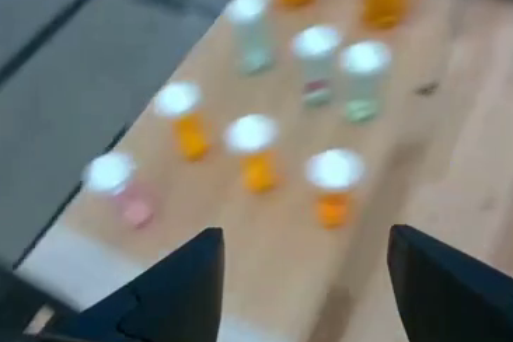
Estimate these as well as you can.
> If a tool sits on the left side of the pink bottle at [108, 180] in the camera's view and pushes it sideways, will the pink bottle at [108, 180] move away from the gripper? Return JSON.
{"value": "no"}
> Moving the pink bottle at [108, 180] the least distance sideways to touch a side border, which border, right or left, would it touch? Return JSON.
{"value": "left"}
